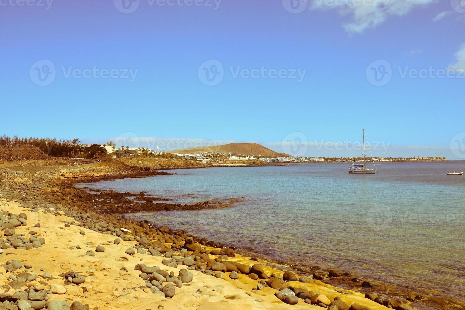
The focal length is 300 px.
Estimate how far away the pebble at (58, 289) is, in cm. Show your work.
Edge pixels: (50, 287), (66, 291)
Actual span ≈ 32.1 cm
Apparent span = √((66 − 50)² + (291 − 287)²) = 16 px
Distance = focal length × actual span / apparent span = 300 × 32.1 / 16 = 601.9 cm
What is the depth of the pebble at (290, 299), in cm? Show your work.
Edge pixels: (282, 299), (298, 300)
Actual span ≈ 39.4 cm
Apparent span = √((298 − 282)² + (300 − 299)²) = 16 px
Distance = focal length × actual span / apparent span = 300 × 39.4 / 16 = 738.8 cm
